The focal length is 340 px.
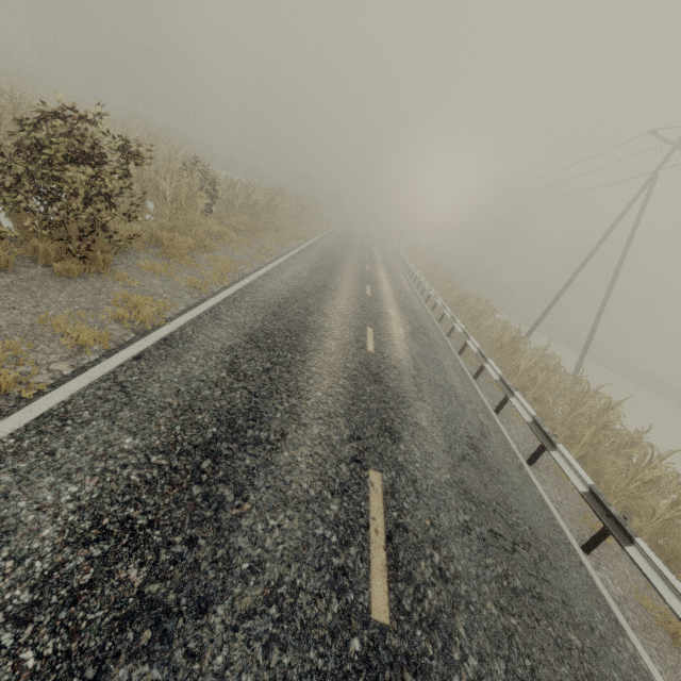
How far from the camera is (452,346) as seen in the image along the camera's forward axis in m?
13.7

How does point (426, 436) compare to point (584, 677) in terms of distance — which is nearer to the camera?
point (584, 677)

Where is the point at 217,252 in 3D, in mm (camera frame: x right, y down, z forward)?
(-3832, -2737, 10617)

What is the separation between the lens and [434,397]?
7688 millimetres

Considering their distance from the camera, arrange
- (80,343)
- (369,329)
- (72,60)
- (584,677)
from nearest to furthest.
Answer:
(584,677), (80,343), (369,329), (72,60)

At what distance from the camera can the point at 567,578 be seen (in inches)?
178

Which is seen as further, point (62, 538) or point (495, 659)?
point (495, 659)

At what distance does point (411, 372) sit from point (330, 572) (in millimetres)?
5727

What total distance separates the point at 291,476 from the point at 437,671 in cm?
206

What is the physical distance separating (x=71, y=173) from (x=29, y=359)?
3036 millimetres

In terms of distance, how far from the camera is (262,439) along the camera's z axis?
4.11 meters

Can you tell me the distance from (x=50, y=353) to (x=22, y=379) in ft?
2.26

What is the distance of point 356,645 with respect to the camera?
264 cm

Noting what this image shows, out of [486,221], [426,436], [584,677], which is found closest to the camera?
[584,677]

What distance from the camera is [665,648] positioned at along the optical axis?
4523 mm

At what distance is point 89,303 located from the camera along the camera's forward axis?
539 centimetres

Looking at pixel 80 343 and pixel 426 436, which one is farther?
pixel 426 436

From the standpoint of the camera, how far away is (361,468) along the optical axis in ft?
14.6

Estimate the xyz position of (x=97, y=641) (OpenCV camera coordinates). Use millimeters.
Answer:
(-1474, 1823, 2064)

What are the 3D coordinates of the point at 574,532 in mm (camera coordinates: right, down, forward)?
(4046, 3327, 5898)
